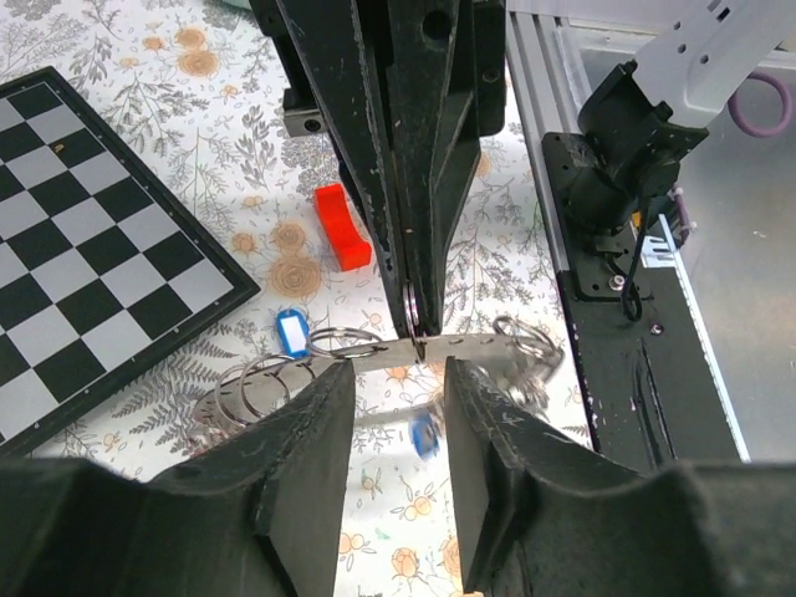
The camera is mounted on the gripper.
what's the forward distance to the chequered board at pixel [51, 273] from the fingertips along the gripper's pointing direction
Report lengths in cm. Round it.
about 19 cm
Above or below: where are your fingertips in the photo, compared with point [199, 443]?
above
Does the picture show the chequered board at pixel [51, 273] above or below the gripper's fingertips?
above
